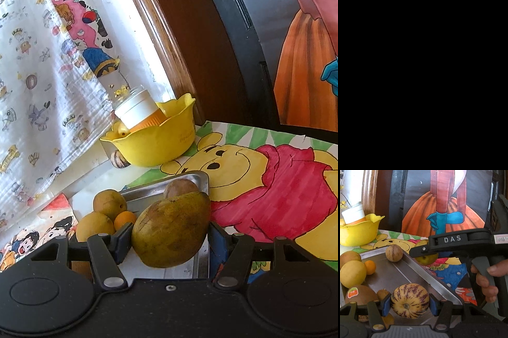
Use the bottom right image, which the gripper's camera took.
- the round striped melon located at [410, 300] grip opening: 47 mm
